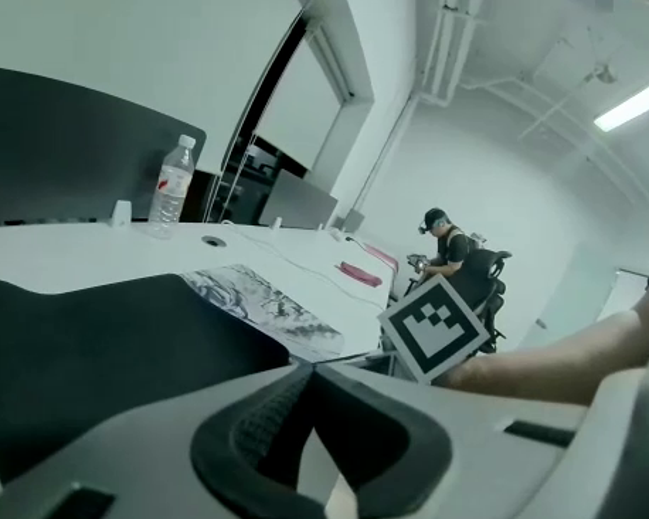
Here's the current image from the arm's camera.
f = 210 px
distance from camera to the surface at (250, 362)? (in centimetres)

24.6 cm.

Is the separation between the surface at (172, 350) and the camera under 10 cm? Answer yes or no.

No.

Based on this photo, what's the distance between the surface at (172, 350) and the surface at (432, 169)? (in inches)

113.3 in.

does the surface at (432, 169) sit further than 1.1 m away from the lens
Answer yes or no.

Yes.

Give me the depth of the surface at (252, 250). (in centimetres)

59.9 cm.

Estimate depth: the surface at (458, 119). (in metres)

2.171 m.

